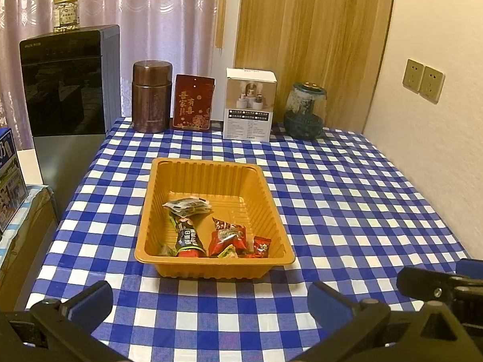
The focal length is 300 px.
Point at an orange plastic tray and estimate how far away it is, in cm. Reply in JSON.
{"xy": [237, 191], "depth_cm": 60.7}
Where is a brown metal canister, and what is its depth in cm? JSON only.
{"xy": [150, 76], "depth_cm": 72.8}
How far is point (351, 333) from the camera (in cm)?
7.1
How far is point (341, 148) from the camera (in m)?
0.85
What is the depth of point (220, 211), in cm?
56.7
